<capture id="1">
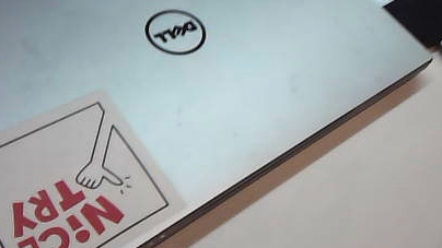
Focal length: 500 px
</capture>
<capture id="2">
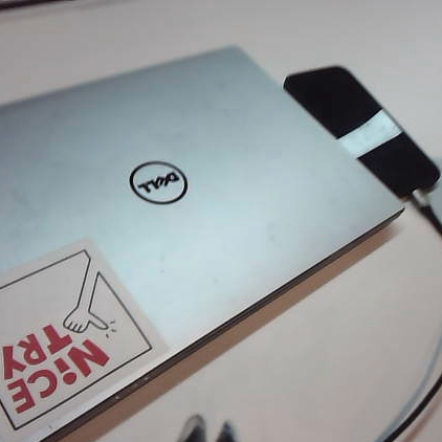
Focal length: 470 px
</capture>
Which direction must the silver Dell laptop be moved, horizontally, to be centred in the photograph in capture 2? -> right
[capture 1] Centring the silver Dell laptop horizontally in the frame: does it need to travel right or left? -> right
